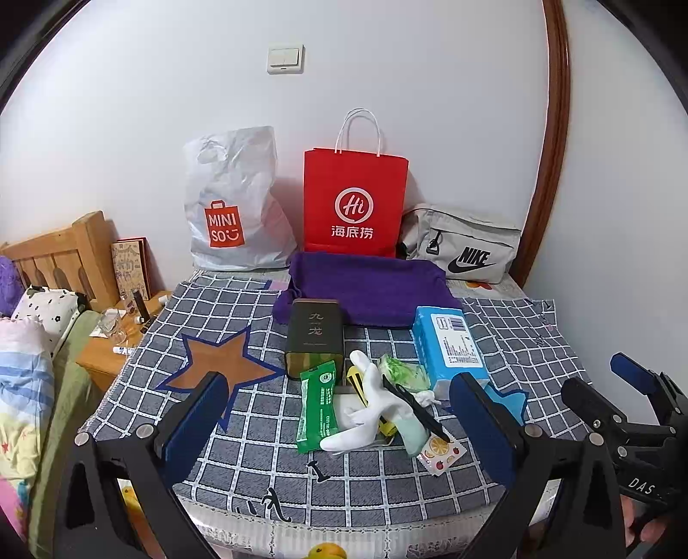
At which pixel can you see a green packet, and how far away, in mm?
(317, 404), 303 mm

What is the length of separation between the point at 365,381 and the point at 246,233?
389 millimetres

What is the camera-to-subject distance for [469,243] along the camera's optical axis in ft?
1.96

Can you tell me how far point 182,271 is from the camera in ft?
2.53

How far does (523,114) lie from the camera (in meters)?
0.50

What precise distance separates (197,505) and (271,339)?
11.19 inches

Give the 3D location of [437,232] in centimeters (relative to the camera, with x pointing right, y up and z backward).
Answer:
(23.9, 16.2, -60.6)

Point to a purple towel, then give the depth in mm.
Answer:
[366,288], 573 mm

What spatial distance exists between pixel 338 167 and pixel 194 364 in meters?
0.47

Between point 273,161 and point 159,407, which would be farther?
point 273,161

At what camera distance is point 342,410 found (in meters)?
0.30

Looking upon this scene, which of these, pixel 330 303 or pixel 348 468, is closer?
pixel 348 468

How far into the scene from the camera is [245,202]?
1.541 feet

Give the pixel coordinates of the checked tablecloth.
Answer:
(214, 430)

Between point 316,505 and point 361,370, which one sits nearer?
point 316,505

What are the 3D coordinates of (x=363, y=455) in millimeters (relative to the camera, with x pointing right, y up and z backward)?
(29, -191, -282)

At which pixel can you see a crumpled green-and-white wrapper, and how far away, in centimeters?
[402, 370], 33.9 centimeters

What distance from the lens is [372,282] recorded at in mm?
592

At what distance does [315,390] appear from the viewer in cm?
32.4

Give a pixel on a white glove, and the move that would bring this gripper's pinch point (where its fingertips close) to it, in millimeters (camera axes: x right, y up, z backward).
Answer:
(366,413), offset (27, -80, -118)

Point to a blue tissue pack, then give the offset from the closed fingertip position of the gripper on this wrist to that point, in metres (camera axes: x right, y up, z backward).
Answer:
[449, 344], offset (0.166, -0.034, -0.241)

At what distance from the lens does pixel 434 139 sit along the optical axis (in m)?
0.57

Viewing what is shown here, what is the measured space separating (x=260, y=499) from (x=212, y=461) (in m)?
0.08
